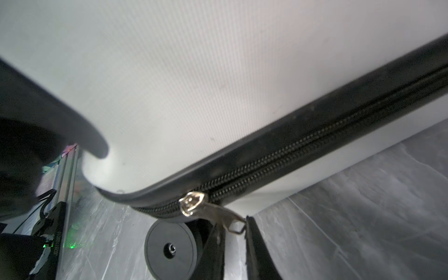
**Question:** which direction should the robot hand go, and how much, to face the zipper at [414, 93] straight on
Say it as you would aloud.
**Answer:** Right by nine centimetres, then up by seven centimetres

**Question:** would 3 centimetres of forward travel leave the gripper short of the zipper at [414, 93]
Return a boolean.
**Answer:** False

